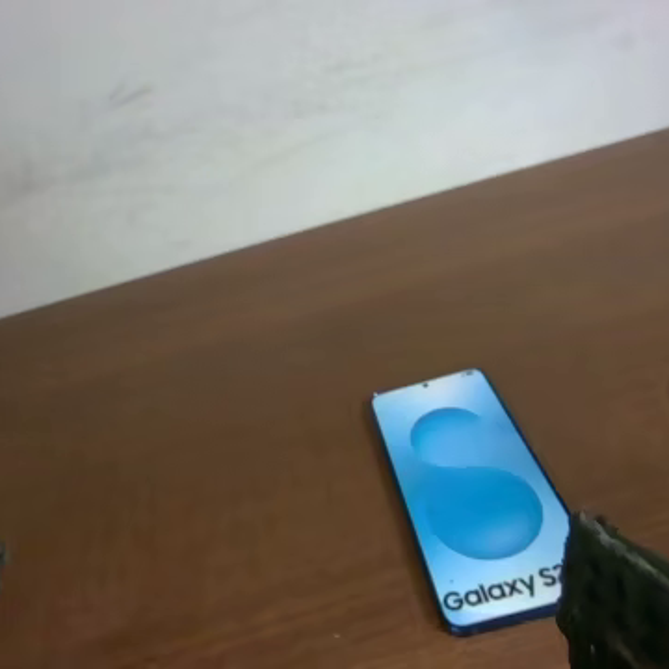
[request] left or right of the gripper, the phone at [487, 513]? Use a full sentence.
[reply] Relative to the end effector, the phone at [487, 513] falls on the right.
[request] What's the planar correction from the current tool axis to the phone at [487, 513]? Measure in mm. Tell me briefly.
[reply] Move 101mm right and 142mm down.
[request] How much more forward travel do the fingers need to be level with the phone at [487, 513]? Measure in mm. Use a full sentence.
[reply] Counting only the direction the gripper points, the phone at [487, 513] is ahead of the jaw tips by 163mm.
